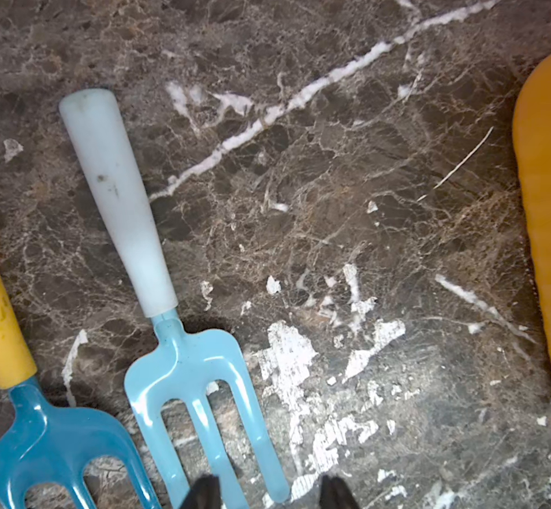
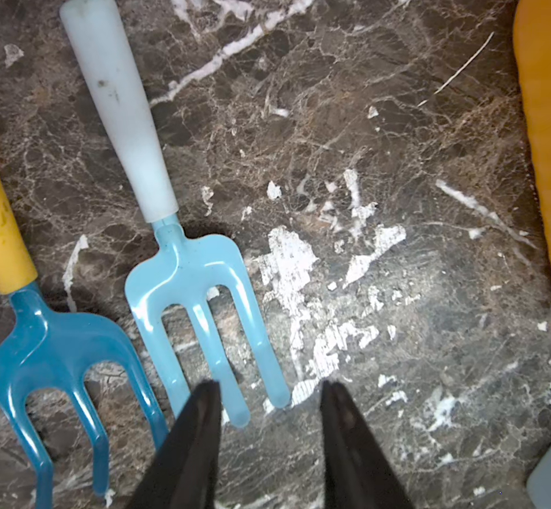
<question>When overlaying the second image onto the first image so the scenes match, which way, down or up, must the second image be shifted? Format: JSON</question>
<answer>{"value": "down"}</answer>
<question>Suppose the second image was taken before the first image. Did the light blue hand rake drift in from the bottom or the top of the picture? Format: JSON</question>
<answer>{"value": "the top"}</answer>
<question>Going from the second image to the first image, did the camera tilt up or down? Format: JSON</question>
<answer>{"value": "up"}</answer>
